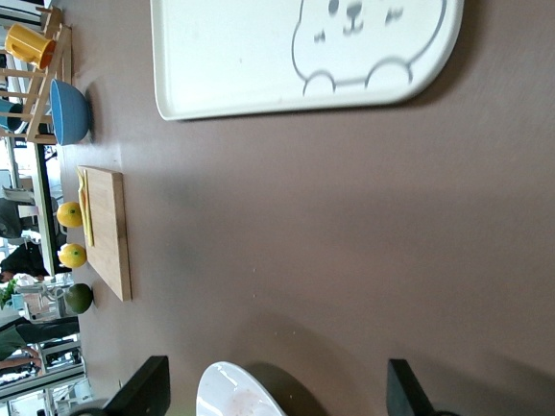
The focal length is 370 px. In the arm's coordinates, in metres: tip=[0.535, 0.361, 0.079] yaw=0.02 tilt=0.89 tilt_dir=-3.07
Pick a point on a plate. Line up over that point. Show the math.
Plate: at (238, 413)
Spot straight below the gripper: (400, 317)
Error right in the image ≈ -0.187 m
Error up in the image ≈ -0.158 m
Image right, in the arm's axes = (cos(yaw), sin(yaw)) = (cos(0.02), sin(0.02)) = (1.000, 0.020)
Image up, in the arm's axes = (-sin(yaw), cos(yaw)) = (-0.020, 1.000)
Move = error right × image right + error up × image up = -0.187 × (1.000, 0.020) + (-0.158) × (-0.020, 1.000) = (-0.184, -0.162) m
New position = tip + move = (0.535, 0.361) + (-0.184, -0.162) = (0.351, 0.199) m
Length of the move = √((-0.184)² + (-0.162)²) = 0.245 m
Already lined up (within 0.02 m)? 0.245 ≥ 0.02, so no
